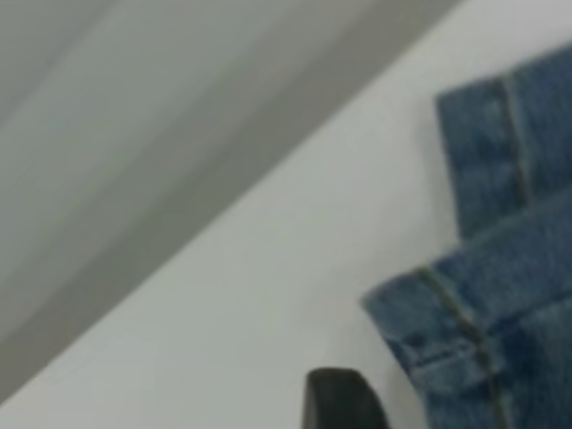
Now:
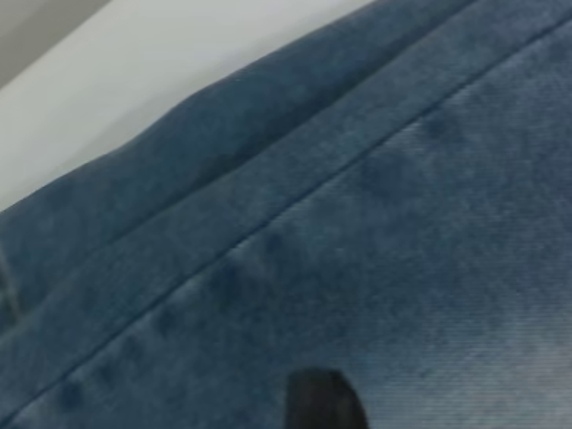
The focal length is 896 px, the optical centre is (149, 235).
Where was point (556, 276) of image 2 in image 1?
out of view
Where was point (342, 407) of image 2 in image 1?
on the gripper
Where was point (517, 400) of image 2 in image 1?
out of view
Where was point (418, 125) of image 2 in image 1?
out of view
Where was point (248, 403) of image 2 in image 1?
out of view
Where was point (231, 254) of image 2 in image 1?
out of view
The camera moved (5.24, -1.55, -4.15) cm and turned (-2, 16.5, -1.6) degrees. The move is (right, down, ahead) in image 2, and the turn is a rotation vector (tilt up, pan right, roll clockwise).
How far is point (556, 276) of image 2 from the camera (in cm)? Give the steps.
In image 1: out of view, so can't triangulate
Depth ≈ 24.6 cm
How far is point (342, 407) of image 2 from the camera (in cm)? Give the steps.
In image 1: it moves with the camera, so can't triangulate
Depth ≈ 11.1 cm
